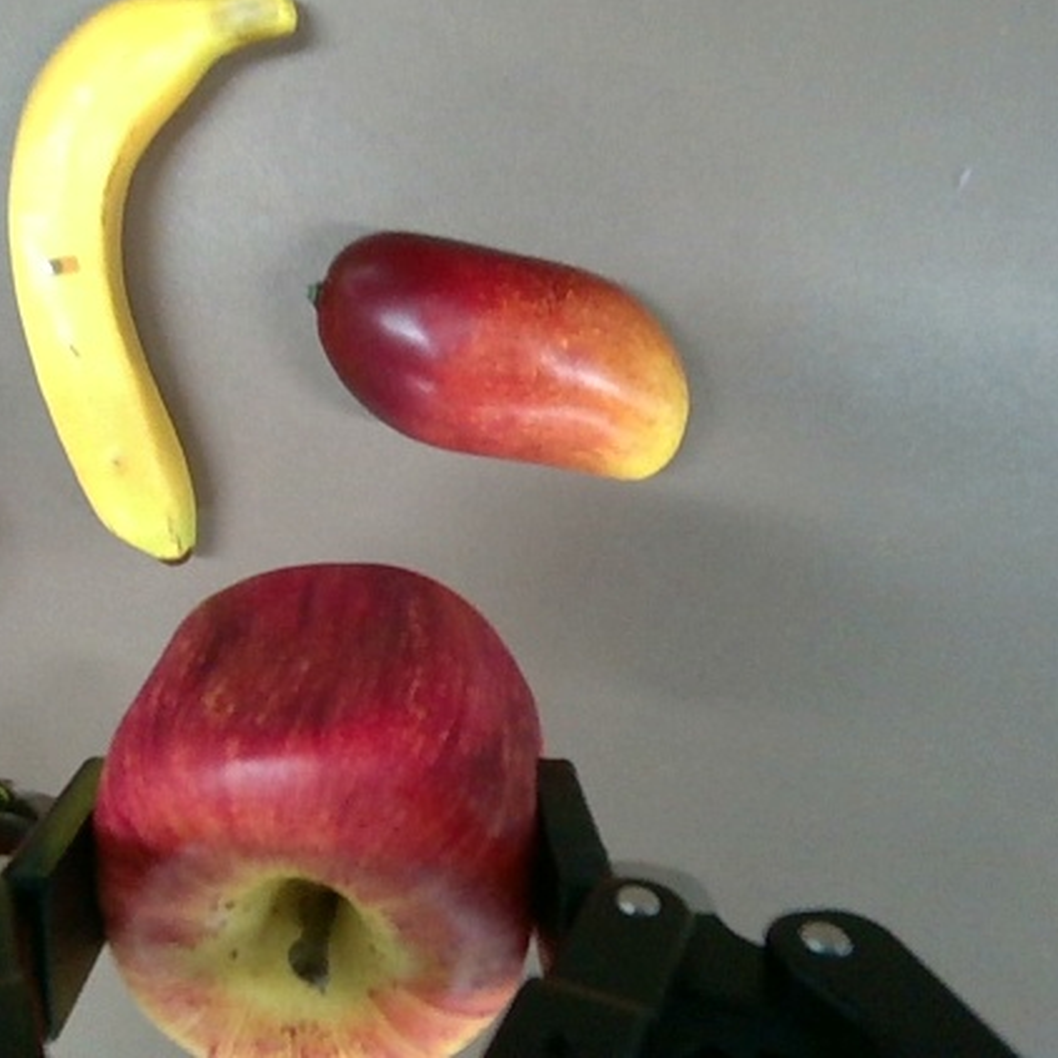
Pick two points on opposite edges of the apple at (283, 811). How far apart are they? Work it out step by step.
Physical size ≈ 6.2 cm
Edge pixels: (96, 811), (535, 811)
Apparent size = 535 − 96 = 439 px
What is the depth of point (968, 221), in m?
0.32
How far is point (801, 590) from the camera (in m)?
0.35
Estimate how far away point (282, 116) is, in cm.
32.6
